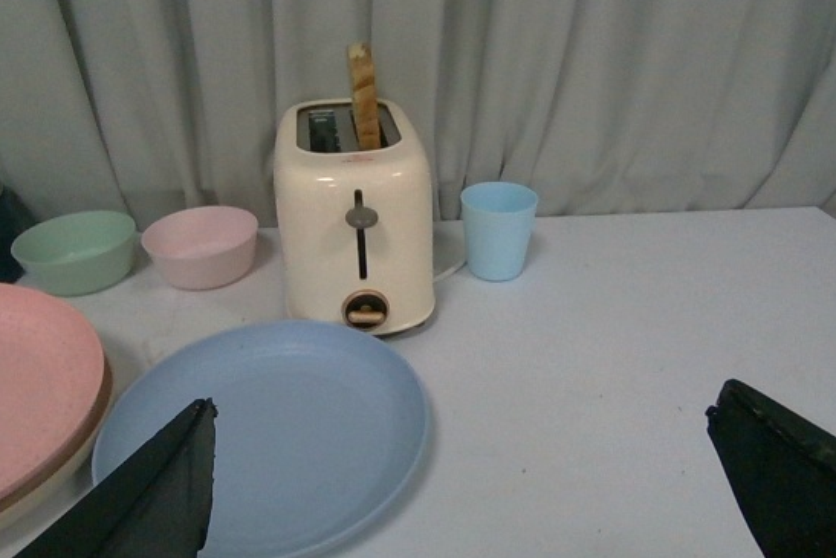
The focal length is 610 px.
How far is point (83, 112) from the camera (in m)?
0.64
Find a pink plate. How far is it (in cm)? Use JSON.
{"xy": [0, 358], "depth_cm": 51.5}
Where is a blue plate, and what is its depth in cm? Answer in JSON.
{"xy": [323, 412], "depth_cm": 46.8}
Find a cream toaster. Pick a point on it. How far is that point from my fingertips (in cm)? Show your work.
Where the fingertips would meet: pixel (438, 402), depth ≈ 10.0 cm
Cream toaster: pixel (353, 205), depth ≈ 47.1 cm
Forward = object depth − fingertip depth = 47.1 − 10.0 = 37.1 cm
Right of the fingertips ≈ -3.6 cm
Down from the fingertips ≈ -6.9 cm
Straight-line distance = √(forward² + right² + down²) = √(37.1² + (-3.6)² + (-6.9)²) = 37.9 cm
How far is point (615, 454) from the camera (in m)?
0.43
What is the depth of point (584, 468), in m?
0.42
